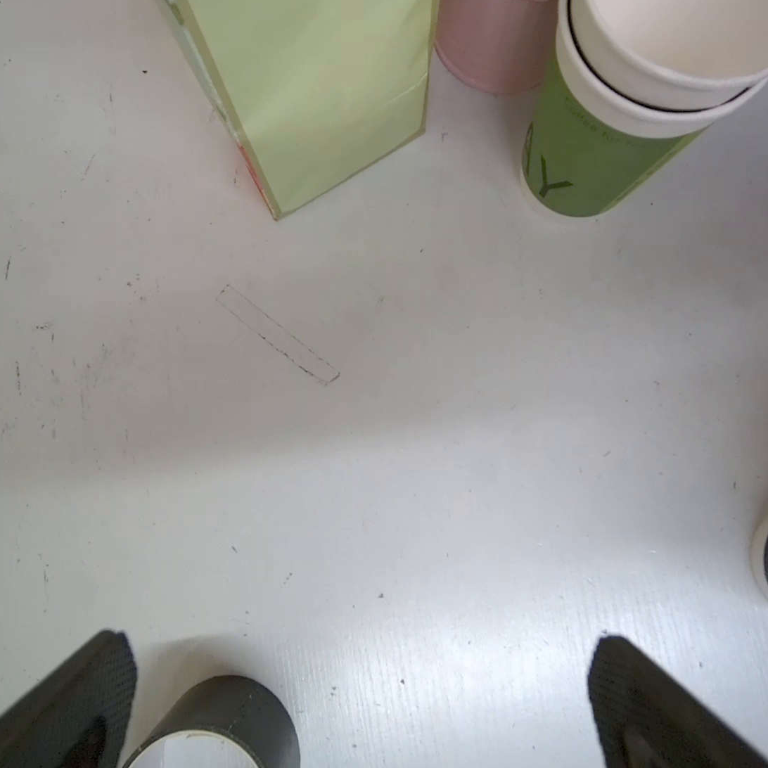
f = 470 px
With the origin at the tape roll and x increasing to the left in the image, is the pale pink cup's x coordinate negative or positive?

negative

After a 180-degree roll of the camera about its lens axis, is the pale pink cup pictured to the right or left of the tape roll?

left

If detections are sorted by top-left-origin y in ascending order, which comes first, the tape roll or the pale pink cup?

the pale pink cup

